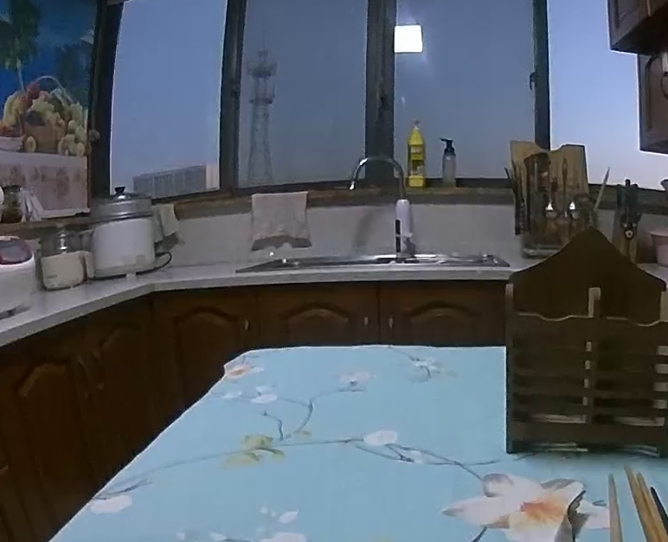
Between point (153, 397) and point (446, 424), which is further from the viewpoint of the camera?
point (153, 397)

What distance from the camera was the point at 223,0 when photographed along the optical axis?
7.451 ft

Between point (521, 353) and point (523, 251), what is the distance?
61.17 inches

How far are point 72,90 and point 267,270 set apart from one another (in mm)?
1438

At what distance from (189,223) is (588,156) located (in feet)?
5.45

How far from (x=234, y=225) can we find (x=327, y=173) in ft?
1.43

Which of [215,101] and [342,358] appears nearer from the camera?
[342,358]

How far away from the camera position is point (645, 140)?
1.80m

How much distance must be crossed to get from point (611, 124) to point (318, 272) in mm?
1416

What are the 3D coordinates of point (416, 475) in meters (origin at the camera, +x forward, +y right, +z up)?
(0.377, 0.060, -0.153)

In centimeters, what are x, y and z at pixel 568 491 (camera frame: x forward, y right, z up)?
(32.7, 16.4, -15.4)

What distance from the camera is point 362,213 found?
6.695 feet

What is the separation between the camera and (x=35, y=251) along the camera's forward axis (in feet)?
5.79

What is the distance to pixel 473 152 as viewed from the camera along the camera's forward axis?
211.5cm

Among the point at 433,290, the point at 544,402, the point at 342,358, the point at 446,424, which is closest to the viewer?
the point at 544,402

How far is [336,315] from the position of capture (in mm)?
1518

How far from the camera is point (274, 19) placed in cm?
225.1

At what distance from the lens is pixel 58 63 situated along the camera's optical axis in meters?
2.03

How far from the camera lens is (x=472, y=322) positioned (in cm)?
144.9

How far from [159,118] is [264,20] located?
25.05 inches

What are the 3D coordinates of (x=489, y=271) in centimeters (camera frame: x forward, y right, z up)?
(142.4, 42.1, 0.4)

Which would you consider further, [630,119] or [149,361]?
[630,119]

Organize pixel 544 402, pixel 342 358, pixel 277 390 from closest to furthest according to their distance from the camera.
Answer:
pixel 544 402 → pixel 277 390 → pixel 342 358
